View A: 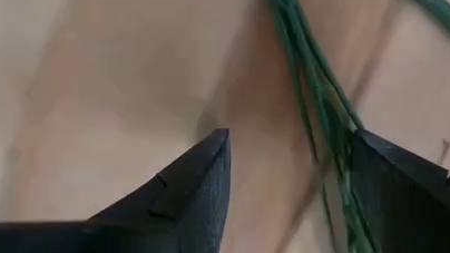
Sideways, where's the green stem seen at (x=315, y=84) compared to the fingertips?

0.005 meters right.

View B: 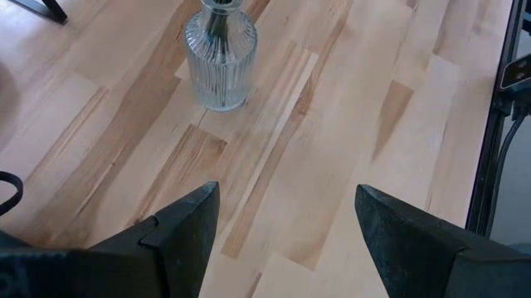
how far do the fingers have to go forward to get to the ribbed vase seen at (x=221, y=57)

0.126 meters.

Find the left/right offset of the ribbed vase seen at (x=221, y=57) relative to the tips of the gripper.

0.047 meters left.

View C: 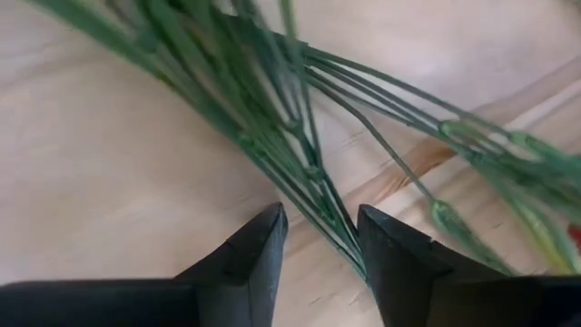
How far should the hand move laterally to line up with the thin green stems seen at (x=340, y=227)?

0.006 meters right.

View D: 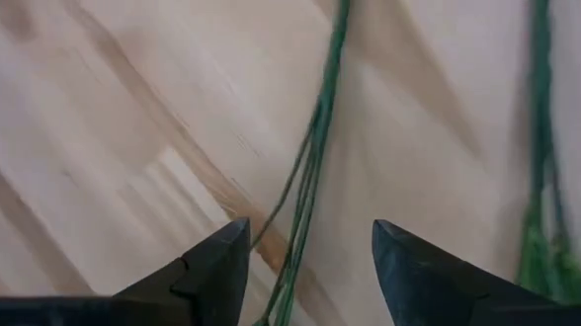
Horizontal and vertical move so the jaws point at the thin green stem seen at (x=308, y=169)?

0.000 meters left, 0.010 meters up.

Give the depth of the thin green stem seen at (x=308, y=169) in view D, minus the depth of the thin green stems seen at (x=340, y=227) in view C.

0.043 meters.

